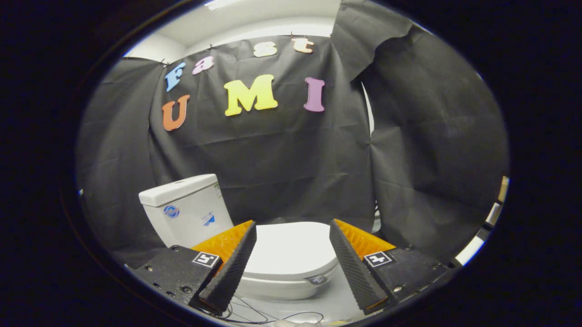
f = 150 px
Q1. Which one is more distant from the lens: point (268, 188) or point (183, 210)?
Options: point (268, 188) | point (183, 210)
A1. point (268, 188)

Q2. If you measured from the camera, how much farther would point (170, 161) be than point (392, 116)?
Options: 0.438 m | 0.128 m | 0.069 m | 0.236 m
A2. 0.236 m

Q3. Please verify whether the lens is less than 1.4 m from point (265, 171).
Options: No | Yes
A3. Yes

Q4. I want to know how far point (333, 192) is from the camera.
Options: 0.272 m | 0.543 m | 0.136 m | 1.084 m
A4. 1.084 m

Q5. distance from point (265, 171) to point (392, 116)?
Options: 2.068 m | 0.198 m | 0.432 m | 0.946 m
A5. 0.946 m

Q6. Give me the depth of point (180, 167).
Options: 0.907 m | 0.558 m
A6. 0.907 m

